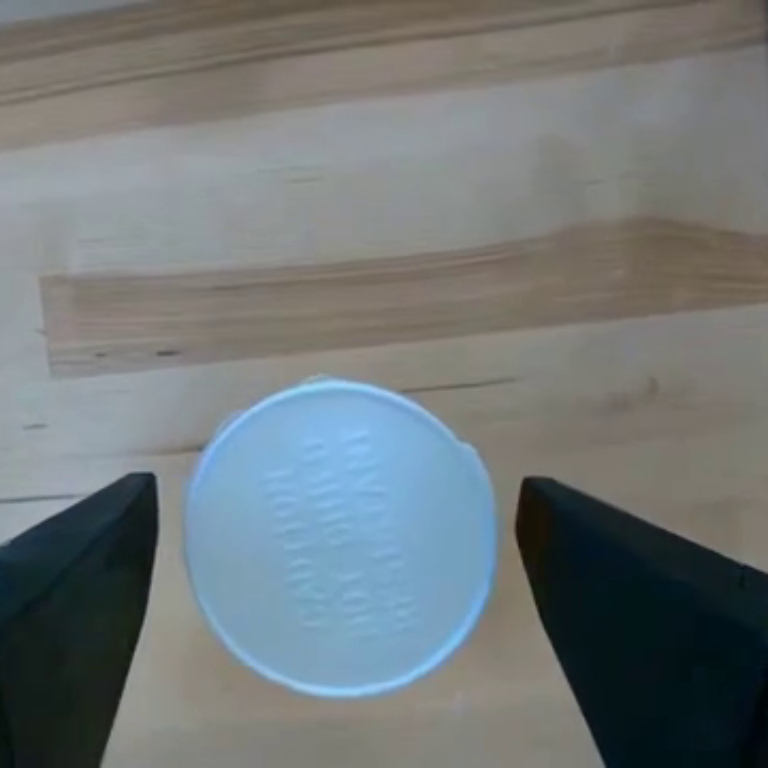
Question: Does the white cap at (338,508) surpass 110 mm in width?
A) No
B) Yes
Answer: A) No

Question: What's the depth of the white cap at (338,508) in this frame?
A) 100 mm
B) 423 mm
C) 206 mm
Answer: A) 100 mm

